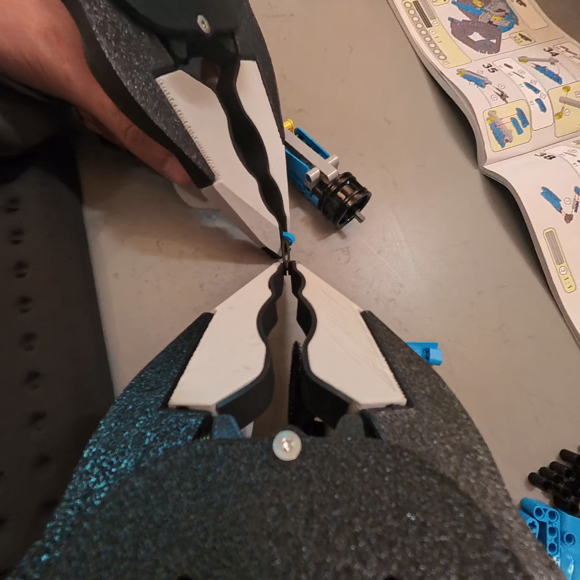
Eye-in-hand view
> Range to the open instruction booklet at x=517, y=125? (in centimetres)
18.6 cm.
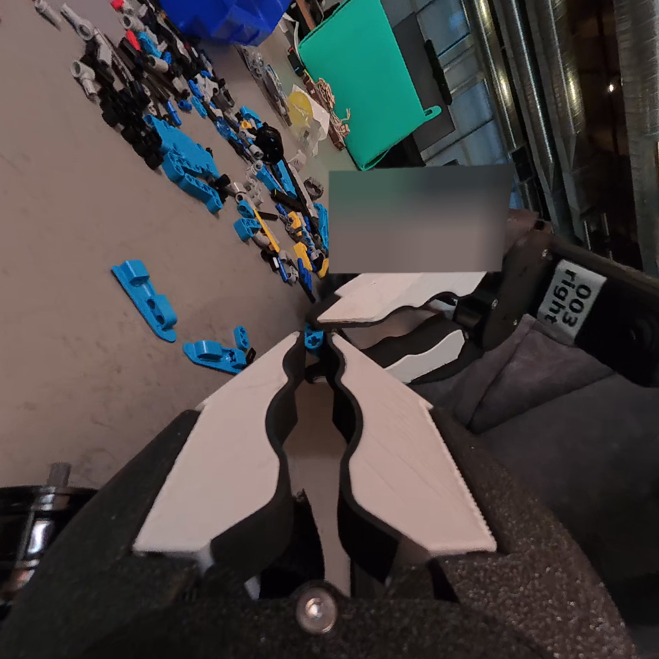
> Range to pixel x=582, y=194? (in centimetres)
525.5 cm.
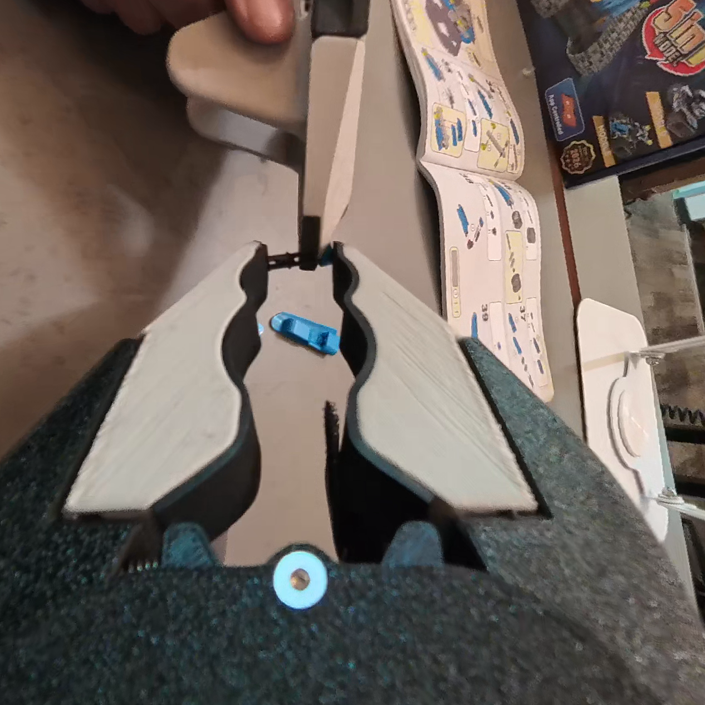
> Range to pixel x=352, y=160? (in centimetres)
13.4 cm.
